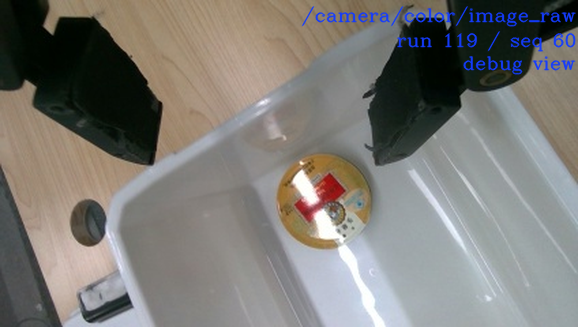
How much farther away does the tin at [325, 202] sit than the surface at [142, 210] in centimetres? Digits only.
5.8
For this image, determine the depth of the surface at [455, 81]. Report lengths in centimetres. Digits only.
6.7
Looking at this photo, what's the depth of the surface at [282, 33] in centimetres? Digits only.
25.6
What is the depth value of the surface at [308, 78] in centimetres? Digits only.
12.4
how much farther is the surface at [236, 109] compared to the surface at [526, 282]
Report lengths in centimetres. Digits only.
6.2
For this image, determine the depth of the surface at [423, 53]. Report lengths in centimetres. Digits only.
6.9
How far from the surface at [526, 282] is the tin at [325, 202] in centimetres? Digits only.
14.9
